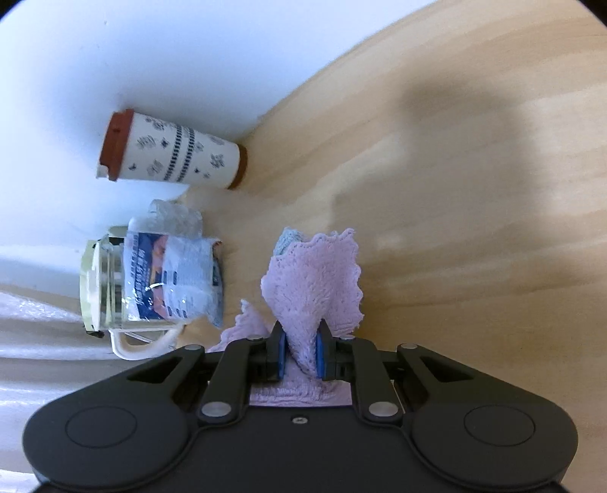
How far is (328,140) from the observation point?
247 mm

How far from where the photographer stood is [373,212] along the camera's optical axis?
21.2 cm

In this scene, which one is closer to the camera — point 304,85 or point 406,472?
point 406,472

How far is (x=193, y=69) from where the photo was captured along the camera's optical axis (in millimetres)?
230

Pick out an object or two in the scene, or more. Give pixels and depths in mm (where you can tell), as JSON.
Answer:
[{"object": "glass jug", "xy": [110, 284]}, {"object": "wooden table", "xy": [455, 209], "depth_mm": 162}]

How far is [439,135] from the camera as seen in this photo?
0.166 m

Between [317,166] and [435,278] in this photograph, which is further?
[317,166]

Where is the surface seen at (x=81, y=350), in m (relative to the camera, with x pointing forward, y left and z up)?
(0.729, 0.743, -0.295)

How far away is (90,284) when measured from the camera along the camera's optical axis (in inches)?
15.11

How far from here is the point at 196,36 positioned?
0.611 feet

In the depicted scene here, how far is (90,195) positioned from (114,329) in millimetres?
284

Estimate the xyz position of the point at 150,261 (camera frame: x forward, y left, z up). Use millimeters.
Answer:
(366, 211, 4)

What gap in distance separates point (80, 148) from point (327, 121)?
0.363 m

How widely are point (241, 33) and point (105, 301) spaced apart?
40.3 centimetres

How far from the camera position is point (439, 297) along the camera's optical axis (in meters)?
0.170

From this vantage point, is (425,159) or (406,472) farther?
(425,159)

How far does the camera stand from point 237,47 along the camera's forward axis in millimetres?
212

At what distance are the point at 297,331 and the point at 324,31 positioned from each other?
0.854 feet
